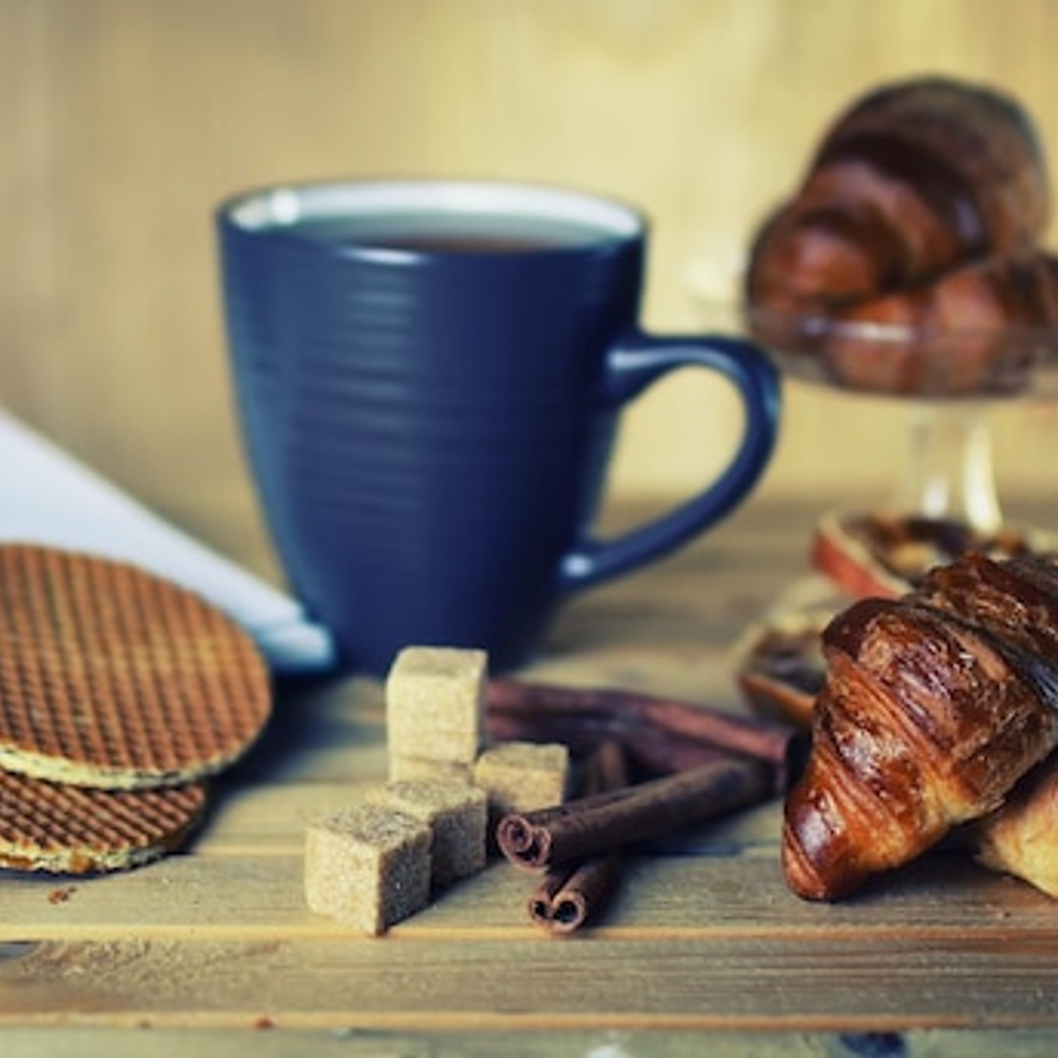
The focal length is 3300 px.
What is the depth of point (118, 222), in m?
1.014
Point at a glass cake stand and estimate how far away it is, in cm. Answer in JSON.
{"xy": [961, 376], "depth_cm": 79.4}
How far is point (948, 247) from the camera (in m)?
0.794
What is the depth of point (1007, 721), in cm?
64.9
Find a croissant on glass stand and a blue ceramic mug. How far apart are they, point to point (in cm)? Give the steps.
Croissant on glass stand: pixel (927, 250), depth ≈ 79.3 cm
Blue ceramic mug: pixel (456, 401), depth ≈ 75.4 cm
Offset in the image plane ≈ 12.0 cm
Depth offset = 79.3 - 75.4 = 3.9 cm
Total distance = sqrt(offset in the image plane^2 + depth offset^2) = sqrt(12.0^2 + 3.9^2) = 12.6 cm
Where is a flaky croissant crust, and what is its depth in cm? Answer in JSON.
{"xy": [951, 702], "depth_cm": 64.8}
